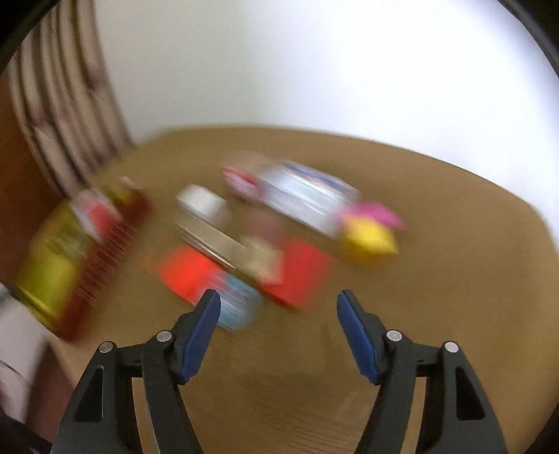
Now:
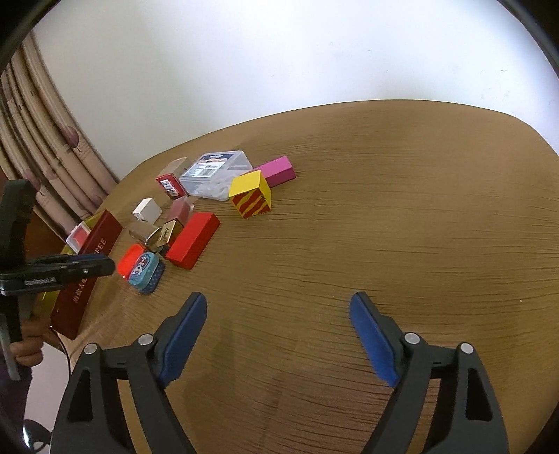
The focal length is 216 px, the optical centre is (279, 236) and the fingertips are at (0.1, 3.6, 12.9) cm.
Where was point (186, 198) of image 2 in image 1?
[266, 209]
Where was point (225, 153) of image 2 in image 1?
[321, 176]
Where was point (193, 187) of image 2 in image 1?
[283, 203]
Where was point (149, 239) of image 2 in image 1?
[231, 258]
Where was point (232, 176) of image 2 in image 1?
[336, 209]
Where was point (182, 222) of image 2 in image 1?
[278, 248]
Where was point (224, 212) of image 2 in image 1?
[325, 247]
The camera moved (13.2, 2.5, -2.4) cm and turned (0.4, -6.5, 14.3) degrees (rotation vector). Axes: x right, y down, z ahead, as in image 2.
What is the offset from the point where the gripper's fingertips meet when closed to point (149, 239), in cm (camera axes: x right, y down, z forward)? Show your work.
In image 1: (231, 258)
Lens distortion: too large to triangulate
Estimated depth ~ 21.6 cm
Right of the camera ~ -15.0 cm
Down from the camera ~ 0.3 cm
Offset = (right, down, depth) - fingertips = (-15.0, 0.3, 21.6) - (0.1, 3.6, 12.9) = (-15.1, -3.3, 8.7) cm
Between the fingers? no
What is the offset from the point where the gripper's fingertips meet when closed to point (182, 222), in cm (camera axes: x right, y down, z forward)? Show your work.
In image 1: (278, 248)
Lens distortion: small
Corrected for the turn = (278, 248) rotated by (-0.4, 6.5, -14.3) degrees = (306, 246)
Shift in x = 306 - 182 = 124 px
Pixels from centre = 306 - 279 = 27 px
Depth = (focal length * move right - pixels from centre * move ahead) / shift = (216 * 13.2 - 27 * (-2.4)) / 124 = (2851.2 - (-64.8)) / 124 = 2916 / 124 = 23.5 cm
Right of the camera ~ -11.3 cm
Down from the camera ~ -1.6 cm
Offset = (right, down, depth) - fingertips = (-11.3, -1.6, 23.5) - (0.1, 3.6, 12.9) = (-11.4, -5.2, 10.6) cm
Between the fingers? no
